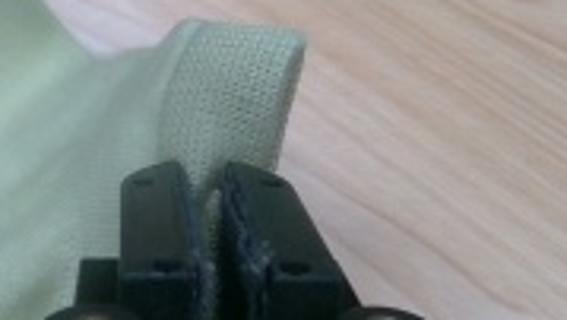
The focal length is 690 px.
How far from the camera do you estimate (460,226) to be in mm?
199

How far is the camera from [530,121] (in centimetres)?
21.9

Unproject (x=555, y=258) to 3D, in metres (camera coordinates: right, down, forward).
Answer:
(0.070, 0.026, 0.201)

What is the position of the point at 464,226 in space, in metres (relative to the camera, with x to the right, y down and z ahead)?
(0.047, 0.018, 0.199)

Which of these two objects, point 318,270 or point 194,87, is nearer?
point 318,270

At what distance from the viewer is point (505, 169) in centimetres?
21.0

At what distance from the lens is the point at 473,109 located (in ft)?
0.713

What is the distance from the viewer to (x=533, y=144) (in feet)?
0.709

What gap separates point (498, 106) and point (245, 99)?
136 mm

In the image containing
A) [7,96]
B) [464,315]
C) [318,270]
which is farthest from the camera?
[464,315]

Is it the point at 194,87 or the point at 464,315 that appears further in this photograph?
the point at 464,315

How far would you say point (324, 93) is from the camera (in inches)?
8.26

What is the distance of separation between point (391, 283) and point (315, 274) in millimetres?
117

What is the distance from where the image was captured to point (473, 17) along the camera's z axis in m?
0.234

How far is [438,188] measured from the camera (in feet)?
0.666

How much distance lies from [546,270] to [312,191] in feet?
0.210

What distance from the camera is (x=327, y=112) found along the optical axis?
0.207 meters

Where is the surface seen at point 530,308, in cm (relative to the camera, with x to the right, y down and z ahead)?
(6.2, 3.9, 19.3)

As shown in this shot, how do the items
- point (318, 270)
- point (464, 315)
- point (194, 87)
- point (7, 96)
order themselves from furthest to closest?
point (464, 315)
point (7, 96)
point (194, 87)
point (318, 270)

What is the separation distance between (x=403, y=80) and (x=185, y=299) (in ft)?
0.515

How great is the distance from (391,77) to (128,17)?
0.081 m

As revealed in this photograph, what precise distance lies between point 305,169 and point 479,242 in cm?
5.0

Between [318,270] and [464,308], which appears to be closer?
[318,270]
